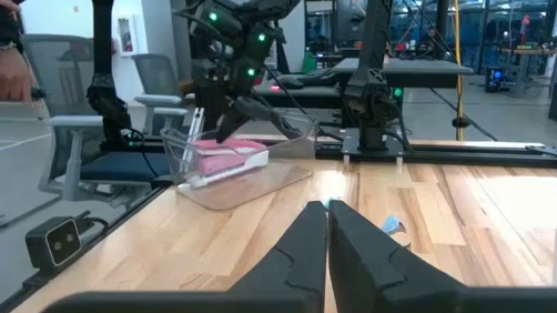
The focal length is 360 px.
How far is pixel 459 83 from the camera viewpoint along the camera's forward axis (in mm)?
1192

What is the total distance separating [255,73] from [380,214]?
306mm

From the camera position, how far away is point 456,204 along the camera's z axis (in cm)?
54.7

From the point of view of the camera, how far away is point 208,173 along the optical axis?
637 mm

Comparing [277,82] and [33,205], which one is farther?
[33,205]

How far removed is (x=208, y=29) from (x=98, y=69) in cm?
35.8

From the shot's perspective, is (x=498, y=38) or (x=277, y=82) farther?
(x=498, y=38)

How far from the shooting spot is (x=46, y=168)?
1637mm

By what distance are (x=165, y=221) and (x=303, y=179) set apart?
257 millimetres

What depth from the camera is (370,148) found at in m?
0.762

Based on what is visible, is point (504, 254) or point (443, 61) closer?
point (504, 254)

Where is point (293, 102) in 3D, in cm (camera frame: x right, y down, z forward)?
(5.5, -19.0, 126.8)

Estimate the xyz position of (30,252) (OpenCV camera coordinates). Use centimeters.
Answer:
(-26.8, 10.4, 39.7)

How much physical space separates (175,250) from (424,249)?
0.309m

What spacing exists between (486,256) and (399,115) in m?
0.383

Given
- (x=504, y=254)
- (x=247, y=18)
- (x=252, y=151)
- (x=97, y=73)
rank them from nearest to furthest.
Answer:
(x=504, y=254)
(x=247, y=18)
(x=252, y=151)
(x=97, y=73)

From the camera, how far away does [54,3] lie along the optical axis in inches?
162.16

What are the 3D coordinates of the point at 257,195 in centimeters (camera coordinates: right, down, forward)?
(-3.3, 6.5, 60.1)

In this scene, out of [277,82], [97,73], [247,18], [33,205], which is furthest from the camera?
[33,205]

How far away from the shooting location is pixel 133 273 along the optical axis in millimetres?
413

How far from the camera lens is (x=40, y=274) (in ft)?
1.327

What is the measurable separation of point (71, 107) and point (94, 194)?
1.321 ft

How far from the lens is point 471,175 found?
65.2 centimetres
